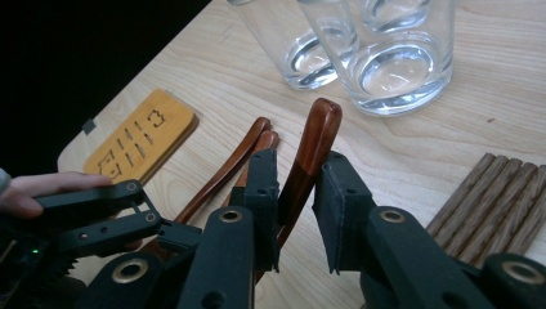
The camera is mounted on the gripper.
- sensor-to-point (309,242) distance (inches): 6.0
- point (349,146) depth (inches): 6.9
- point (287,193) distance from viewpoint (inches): 3.8
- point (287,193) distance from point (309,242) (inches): 2.7
